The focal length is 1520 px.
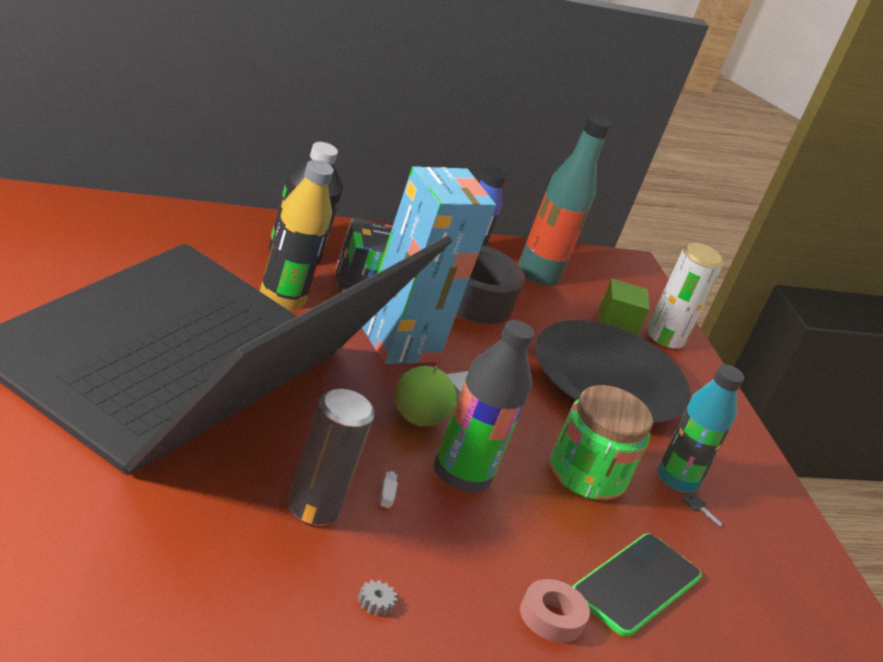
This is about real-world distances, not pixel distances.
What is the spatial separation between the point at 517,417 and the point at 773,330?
5.688 feet

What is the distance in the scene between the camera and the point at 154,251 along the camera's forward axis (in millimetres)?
1772

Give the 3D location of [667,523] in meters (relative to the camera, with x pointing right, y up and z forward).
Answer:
(0.244, -0.208, 1.638)

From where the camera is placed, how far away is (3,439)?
1.438 m

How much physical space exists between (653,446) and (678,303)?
0.230 metres

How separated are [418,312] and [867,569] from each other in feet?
5.841

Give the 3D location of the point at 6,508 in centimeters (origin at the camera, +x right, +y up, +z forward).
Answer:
(-39.1, -16.0, 136.5)

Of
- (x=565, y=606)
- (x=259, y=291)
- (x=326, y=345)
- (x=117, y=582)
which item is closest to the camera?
(x=117, y=582)

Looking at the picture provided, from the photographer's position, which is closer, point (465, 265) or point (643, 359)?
point (465, 265)

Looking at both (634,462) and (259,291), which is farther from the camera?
(259,291)

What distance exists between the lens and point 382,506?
1519 millimetres

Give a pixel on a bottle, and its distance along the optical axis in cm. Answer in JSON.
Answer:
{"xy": [701, 431], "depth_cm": 164.9}

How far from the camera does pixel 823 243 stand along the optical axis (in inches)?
123.42

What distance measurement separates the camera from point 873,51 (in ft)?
9.408

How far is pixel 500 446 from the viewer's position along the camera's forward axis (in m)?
1.556

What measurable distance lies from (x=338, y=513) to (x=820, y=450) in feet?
6.728

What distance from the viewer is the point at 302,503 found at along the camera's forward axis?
145.4cm

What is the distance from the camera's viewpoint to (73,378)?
152.0 cm
